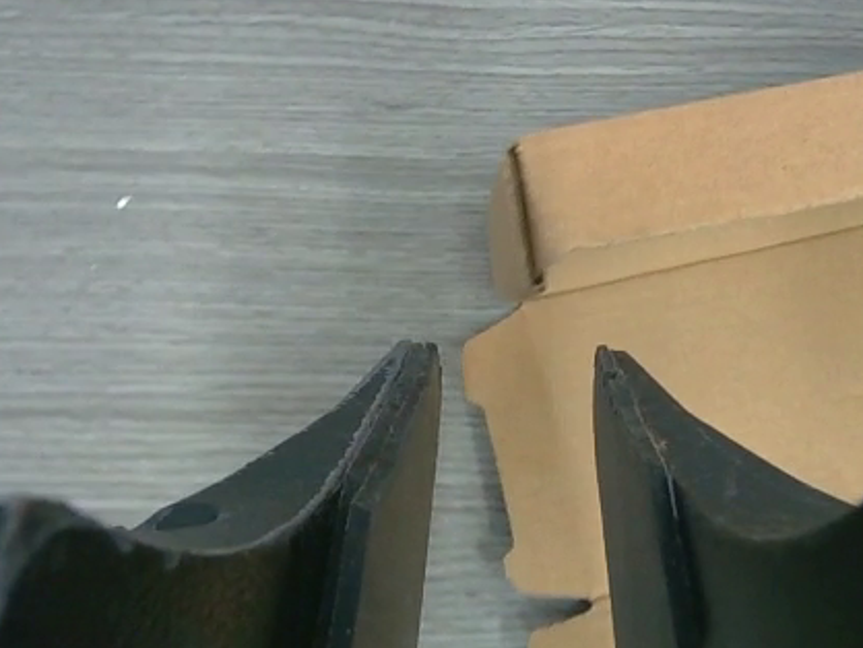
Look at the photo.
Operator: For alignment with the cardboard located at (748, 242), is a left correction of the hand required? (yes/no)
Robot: No
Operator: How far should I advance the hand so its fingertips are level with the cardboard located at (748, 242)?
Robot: 0.071 m
